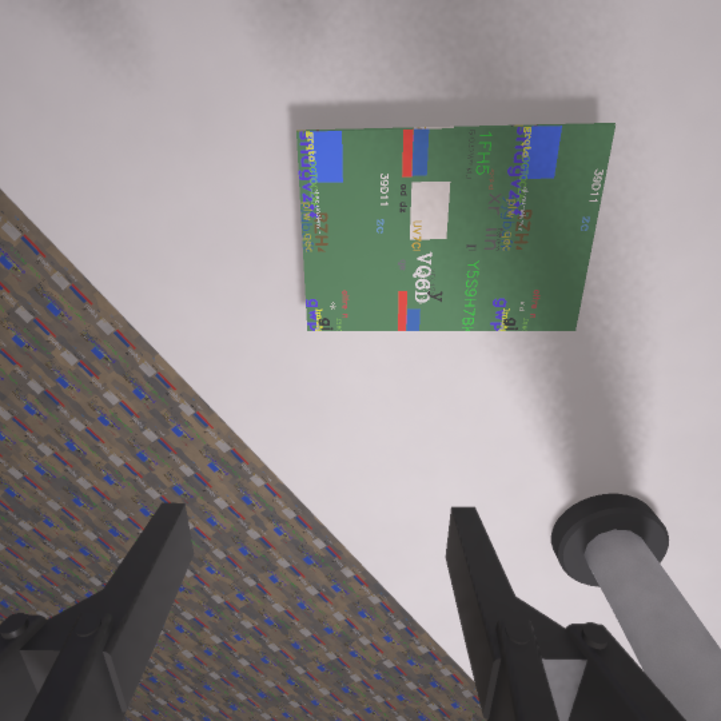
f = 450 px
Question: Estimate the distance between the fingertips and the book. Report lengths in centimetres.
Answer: 21.3 centimeters away.

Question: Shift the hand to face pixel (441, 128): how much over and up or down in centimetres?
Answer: Jog 5.9 centimeters to the right and 11.7 centimeters up.

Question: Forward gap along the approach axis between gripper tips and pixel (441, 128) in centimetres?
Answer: 19.2 centimeters or so.

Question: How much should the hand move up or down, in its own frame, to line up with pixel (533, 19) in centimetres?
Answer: Just 17.4 centimeters up.

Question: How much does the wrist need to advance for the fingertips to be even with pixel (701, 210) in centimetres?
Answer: I'd say 20.9 centimeters.

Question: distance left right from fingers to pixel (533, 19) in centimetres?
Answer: My estimate is 11.0 centimeters to the right.

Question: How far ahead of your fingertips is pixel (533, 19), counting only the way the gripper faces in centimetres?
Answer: Still 21.3 centimeters.

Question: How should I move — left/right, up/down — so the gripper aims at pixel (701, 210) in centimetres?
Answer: Approximately 23.3 centimeters to the right and 7.1 centimeters up.

